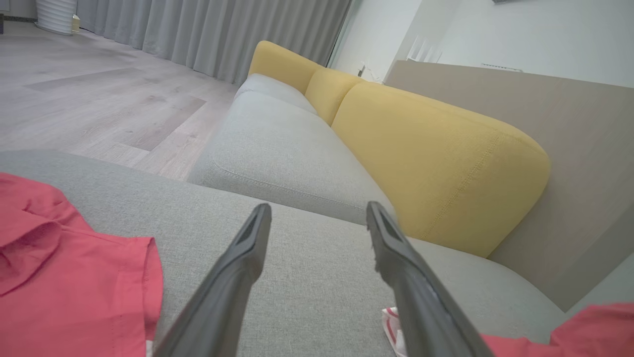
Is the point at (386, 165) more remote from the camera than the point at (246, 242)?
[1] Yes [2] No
1
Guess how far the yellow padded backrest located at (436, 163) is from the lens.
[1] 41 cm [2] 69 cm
2
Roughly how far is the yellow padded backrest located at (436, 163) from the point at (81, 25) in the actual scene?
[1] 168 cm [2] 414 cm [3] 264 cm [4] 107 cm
2
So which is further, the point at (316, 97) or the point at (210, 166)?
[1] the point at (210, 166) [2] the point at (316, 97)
2
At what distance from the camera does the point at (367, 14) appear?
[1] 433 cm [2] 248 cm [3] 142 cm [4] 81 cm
2
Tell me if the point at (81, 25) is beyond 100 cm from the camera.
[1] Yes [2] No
1
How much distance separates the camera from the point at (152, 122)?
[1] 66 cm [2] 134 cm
2
